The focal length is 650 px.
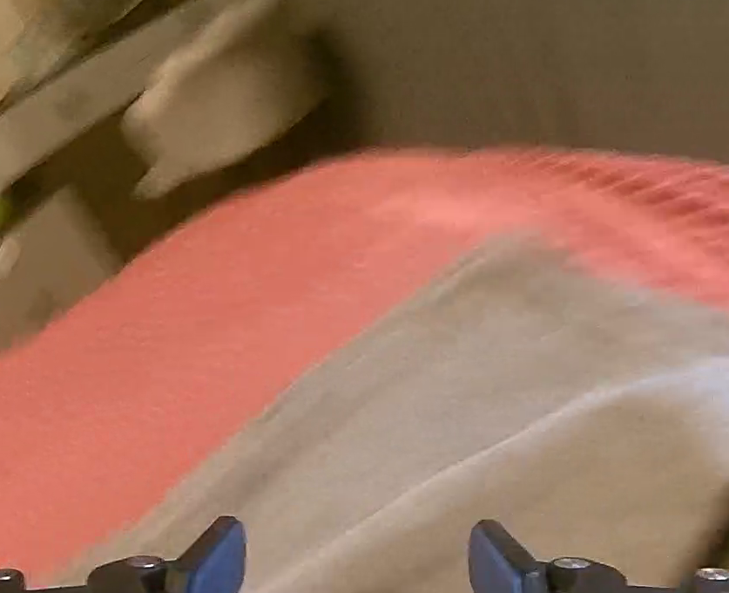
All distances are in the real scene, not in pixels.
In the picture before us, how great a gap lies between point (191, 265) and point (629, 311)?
38.7 centimetres

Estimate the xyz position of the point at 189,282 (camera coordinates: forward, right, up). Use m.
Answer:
(0.516, -0.143, 0.014)

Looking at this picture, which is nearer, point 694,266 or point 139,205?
point 694,266

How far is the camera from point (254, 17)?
1353mm

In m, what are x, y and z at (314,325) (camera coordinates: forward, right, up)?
(0.378, -0.029, -0.017)

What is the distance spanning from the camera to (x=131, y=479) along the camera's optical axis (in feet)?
1.087

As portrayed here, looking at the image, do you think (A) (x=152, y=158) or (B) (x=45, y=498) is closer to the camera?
(B) (x=45, y=498)

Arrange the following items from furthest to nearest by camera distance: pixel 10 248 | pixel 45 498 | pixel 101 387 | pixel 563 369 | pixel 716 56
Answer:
pixel 10 248, pixel 716 56, pixel 101 387, pixel 45 498, pixel 563 369

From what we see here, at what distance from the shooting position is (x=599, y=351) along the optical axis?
25.6 centimetres

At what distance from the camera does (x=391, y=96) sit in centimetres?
158.0

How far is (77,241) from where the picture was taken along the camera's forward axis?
4.885 ft

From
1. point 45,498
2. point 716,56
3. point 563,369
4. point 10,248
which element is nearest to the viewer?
point 563,369

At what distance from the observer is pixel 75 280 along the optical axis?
1.498m

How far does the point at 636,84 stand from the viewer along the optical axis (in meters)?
0.986

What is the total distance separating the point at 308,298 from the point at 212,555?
0.309 meters

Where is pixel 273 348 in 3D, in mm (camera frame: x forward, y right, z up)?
(377, -53, -30)

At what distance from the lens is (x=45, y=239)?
1.439 m

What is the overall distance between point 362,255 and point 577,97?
34.20 inches

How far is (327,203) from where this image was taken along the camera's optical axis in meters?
0.530

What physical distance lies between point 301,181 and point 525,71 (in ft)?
2.506

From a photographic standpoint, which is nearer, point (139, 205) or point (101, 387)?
point (101, 387)

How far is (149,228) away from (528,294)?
147.7 cm

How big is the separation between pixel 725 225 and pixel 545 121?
3.252 feet
